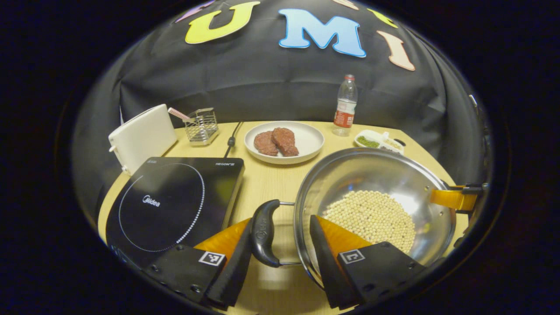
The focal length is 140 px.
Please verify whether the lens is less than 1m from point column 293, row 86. Yep.
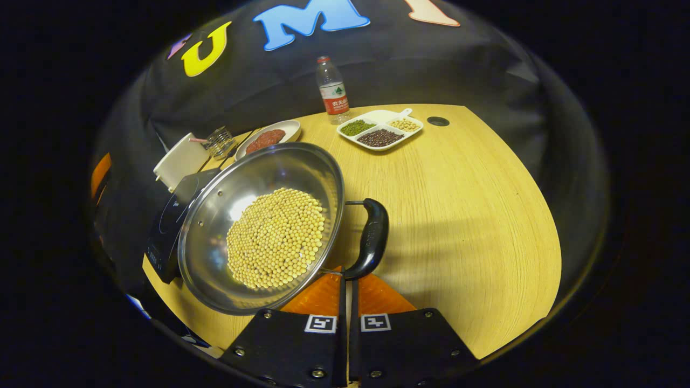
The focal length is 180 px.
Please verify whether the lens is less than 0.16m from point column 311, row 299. Yep.
